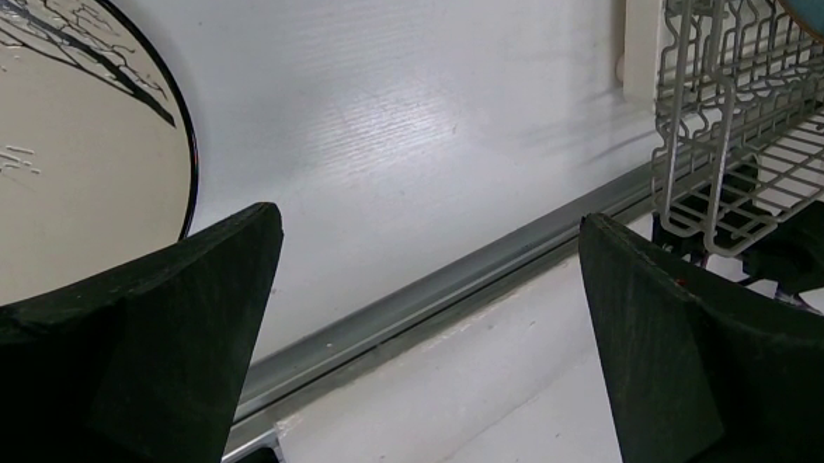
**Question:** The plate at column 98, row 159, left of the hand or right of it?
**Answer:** Left

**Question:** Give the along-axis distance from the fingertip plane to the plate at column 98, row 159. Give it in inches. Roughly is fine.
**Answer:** About 3 inches

